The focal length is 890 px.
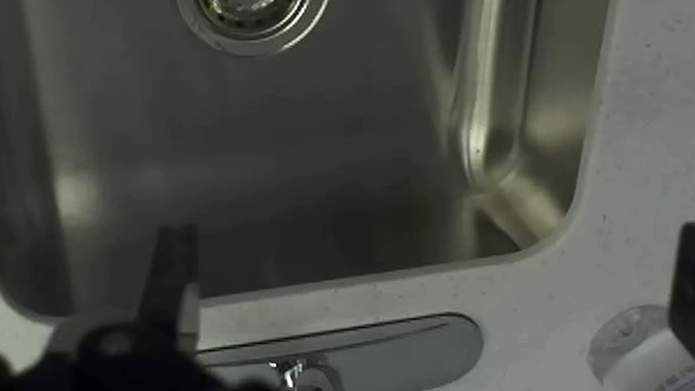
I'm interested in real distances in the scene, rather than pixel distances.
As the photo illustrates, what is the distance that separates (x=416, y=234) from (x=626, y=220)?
5.72 inches

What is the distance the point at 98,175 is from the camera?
661 millimetres

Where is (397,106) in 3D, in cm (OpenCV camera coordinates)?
(3.9, -7.1, 70.6)

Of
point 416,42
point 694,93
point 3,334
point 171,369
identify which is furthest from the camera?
point 416,42

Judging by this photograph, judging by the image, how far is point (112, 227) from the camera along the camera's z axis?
2.190 ft

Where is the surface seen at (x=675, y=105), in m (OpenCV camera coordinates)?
(0.206, -0.058, 0.583)

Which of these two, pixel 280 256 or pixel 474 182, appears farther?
pixel 474 182

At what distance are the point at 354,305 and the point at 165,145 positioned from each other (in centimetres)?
19.1

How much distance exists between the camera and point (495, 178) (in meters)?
0.713

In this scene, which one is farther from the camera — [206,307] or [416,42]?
[416,42]

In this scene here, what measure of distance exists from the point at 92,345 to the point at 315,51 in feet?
1.863

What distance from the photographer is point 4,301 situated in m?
0.522

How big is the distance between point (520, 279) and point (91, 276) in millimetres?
297

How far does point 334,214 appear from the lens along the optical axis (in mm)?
708

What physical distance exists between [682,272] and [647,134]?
447 millimetres

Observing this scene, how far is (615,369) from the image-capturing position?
67.4 centimetres

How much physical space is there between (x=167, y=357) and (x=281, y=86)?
1.866 ft

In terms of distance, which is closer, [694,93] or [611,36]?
[611,36]

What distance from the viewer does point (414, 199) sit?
722mm

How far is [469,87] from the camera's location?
70.3 cm

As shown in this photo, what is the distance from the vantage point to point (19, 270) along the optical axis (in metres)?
0.549

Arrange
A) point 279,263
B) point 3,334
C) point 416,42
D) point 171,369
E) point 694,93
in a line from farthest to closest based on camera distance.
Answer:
1. point 416,42
2. point 279,263
3. point 694,93
4. point 3,334
5. point 171,369

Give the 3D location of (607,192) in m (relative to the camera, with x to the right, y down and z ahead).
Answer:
(0.171, -0.003, 0.610)
